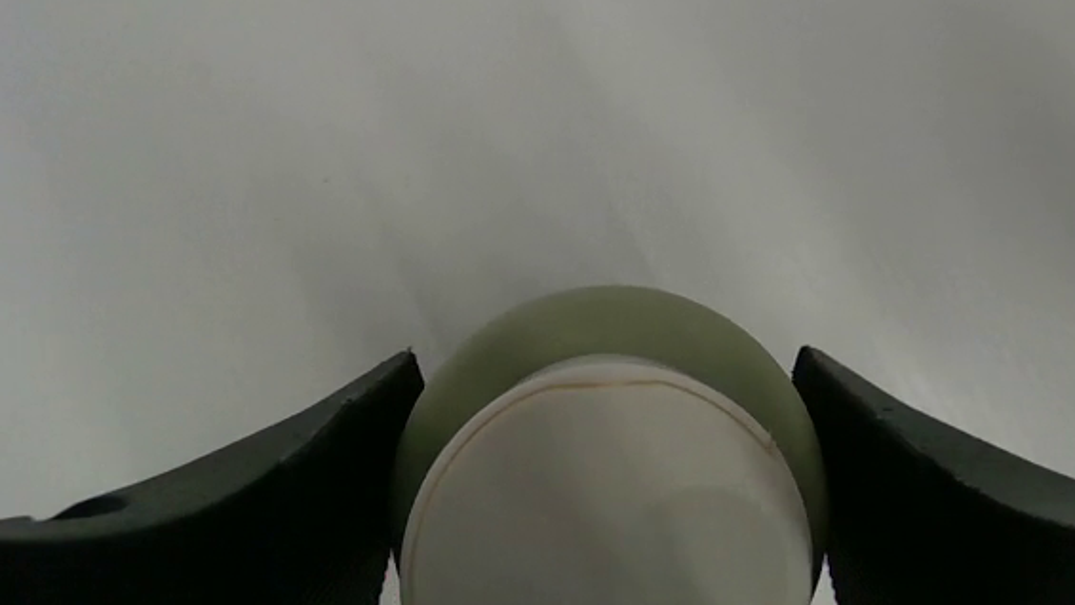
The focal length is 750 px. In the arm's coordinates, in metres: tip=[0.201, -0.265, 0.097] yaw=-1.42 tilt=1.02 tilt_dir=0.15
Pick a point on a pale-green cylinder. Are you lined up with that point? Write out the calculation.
Pale-green cylinder: pixel (609, 520)
Spot straight below the gripper: (606, 368)
Offset right in the picture ≈ 0.001 m
Offset up in the picture ≈ -0.019 m
Picture right, in the arm's axes = (cos(yaw), sin(yaw)) = (cos(-1.42), sin(-1.42)) = (0.150, -0.989)
Picture up, in the arm's axes = (-sin(yaw), cos(yaw)) = (0.989, 0.150)
Move = offset right × picture right + offset up × picture up = 0.001 × (0.150, -0.989) + (-0.019) × (0.989, 0.150) = (-0.019, -0.004) m
New position = tip + move = (0.201, -0.265) + (-0.019, -0.004) = (0.182, -0.269) m
Distance to move = √((-0.019)² + (-0.004)²) = 0.019 m
Lined up (within 0.02 m)? 0.019 < 0.02, so yes
